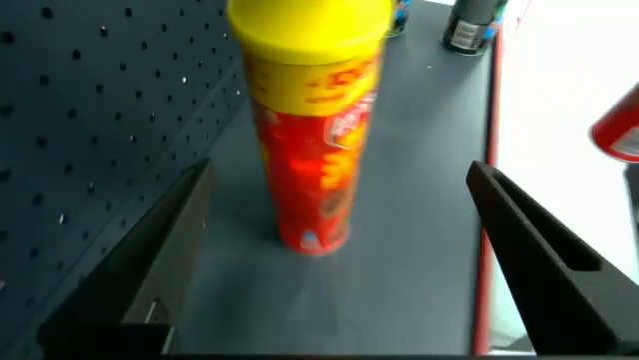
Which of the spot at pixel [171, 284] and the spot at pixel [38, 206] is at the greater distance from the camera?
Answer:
the spot at pixel [38, 206]
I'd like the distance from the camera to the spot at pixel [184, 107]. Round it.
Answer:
about 12 inches
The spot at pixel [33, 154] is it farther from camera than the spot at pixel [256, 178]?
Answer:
no
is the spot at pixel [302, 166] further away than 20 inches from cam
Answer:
no
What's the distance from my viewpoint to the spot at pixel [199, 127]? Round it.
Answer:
about 14 inches
